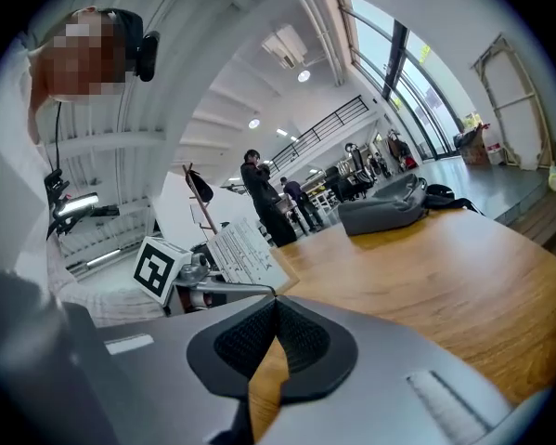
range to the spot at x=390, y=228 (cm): 38
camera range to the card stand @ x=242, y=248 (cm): 21
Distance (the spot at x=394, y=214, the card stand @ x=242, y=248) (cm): 43
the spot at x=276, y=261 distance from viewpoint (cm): 19
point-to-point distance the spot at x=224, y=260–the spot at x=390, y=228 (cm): 48
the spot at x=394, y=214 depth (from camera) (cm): 35
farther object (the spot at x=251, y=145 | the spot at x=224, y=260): spot at x=251, y=145
